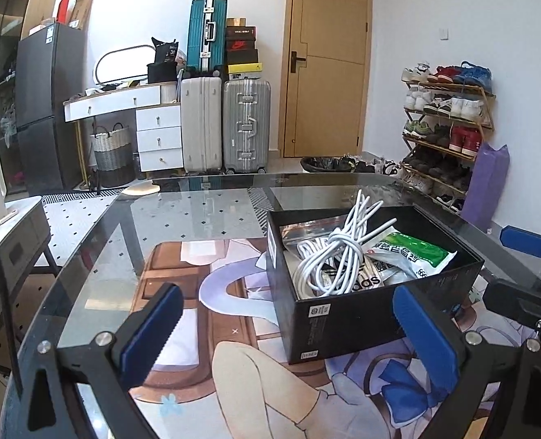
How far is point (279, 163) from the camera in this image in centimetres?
226.6

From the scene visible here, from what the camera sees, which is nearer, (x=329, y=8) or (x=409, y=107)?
(x=409, y=107)

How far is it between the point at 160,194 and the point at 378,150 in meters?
2.35

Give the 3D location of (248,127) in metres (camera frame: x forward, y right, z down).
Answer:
(1.735, -0.164, -0.664)

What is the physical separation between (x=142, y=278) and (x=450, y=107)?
167.5 cm

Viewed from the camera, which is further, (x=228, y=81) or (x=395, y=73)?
(x=395, y=73)

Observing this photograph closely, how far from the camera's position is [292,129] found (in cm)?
233.2

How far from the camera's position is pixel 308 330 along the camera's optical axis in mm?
147

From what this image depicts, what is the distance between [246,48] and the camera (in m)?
1.59

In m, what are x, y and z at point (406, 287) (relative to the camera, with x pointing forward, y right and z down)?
(0.098, 0.061, 0.031)

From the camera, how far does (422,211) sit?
247mm

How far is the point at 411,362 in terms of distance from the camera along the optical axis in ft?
0.52

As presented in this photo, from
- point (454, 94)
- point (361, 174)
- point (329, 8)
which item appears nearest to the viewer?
point (361, 174)

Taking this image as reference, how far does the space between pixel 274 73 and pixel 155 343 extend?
238.0 cm

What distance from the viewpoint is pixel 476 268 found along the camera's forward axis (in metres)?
0.16

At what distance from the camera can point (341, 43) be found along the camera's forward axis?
197.1 cm

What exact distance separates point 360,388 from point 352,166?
1.19 metres

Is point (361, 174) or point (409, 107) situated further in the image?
point (409, 107)

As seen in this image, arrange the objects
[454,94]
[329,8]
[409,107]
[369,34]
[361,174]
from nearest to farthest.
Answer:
[361,174] → [454,94] → [409,107] → [329,8] → [369,34]

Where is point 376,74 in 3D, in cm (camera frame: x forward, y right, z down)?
(208.0, 106.0, -148.4)

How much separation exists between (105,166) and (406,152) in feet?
8.26

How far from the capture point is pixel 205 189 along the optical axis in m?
0.50

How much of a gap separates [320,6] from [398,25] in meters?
0.76
